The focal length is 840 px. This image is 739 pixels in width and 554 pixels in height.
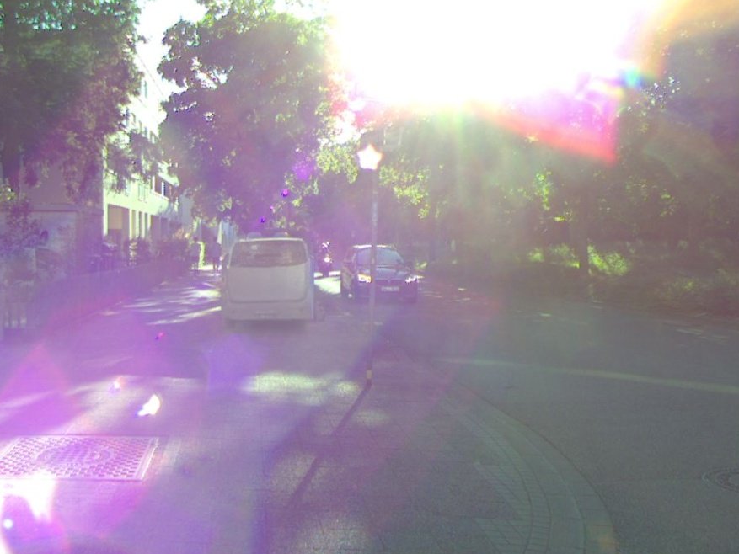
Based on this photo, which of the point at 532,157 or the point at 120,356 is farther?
the point at 532,157

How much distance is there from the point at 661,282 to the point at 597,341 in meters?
8.68

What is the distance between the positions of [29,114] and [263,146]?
12.9m

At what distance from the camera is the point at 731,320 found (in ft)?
57.3

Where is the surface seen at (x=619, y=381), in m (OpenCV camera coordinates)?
(2.66, 1.09, 9.77)

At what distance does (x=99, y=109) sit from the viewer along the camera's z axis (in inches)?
1190

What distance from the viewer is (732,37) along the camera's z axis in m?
17.8

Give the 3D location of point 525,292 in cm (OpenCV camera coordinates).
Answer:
(481, 44, 2787)

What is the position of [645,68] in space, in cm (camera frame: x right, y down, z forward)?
(735, -550, 2417)

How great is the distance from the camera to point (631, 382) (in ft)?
31.8

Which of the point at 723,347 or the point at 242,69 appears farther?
the point at 242,69

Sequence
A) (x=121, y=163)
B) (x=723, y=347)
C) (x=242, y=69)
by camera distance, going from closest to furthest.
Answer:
(x=723, y=347) → (x=242, y=69) → (x=121, y=163)

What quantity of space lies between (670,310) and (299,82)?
410 inches

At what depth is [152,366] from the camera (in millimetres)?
9488

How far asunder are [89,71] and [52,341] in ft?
70.5

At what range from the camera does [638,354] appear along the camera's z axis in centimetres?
1208

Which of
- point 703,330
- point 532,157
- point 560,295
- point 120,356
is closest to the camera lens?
point 120,356

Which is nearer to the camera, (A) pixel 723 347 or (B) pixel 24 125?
(A) pixel 723 347

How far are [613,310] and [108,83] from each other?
23.3 metres

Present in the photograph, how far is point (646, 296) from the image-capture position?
2150 cm

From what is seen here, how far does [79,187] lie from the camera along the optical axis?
35.7 meters

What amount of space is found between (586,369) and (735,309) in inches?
344

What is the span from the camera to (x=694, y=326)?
16469 millimetres
